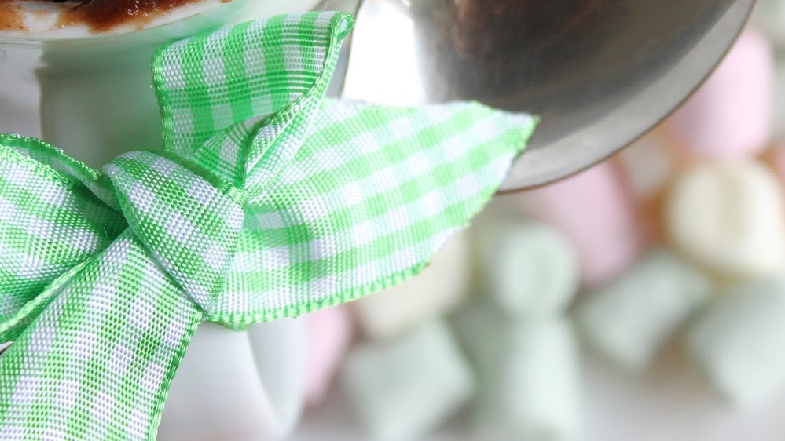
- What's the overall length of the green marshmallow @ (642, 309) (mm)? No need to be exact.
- 13 millimeters
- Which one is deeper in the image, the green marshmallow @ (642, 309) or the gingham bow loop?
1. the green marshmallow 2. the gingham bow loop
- 1. the green marshmallow
